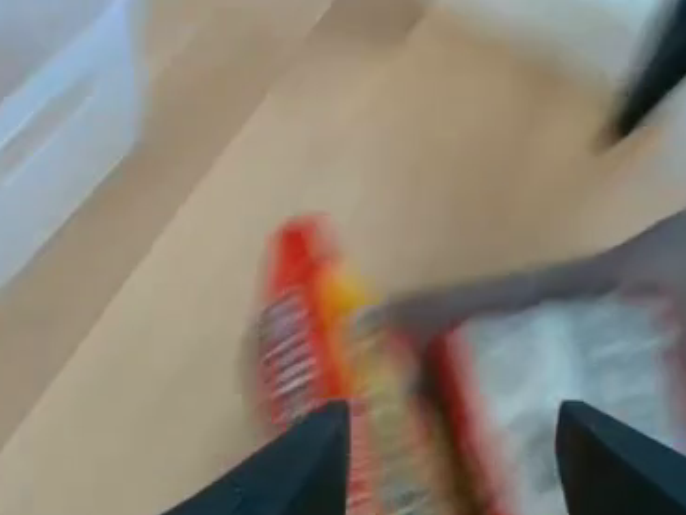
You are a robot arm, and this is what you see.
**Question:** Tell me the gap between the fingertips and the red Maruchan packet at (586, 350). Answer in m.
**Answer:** 0.161 metres

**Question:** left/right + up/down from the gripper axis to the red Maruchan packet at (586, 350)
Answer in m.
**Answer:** right by 0.070 metres; down by 0.044 metres

